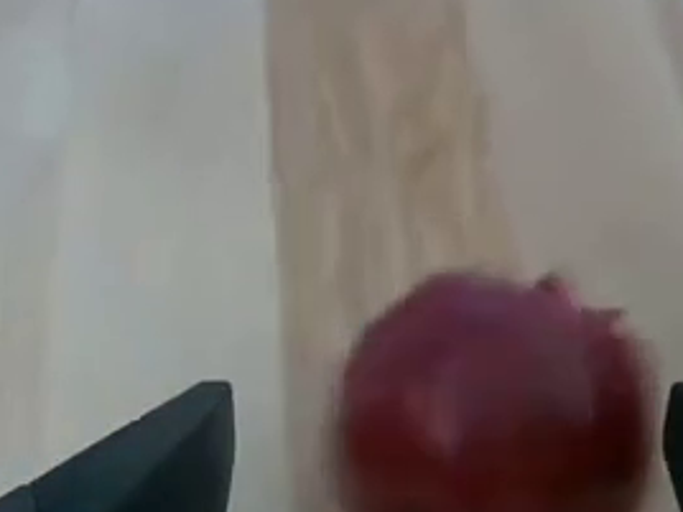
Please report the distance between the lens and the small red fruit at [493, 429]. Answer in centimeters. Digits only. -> 9.9
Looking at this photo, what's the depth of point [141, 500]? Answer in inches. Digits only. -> 2.9
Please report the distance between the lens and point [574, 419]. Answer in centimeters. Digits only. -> 10.0
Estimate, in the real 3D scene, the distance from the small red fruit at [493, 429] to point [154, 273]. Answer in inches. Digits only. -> 3.3
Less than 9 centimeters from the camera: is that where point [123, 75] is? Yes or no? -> No
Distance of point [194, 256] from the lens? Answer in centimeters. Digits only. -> 16.3
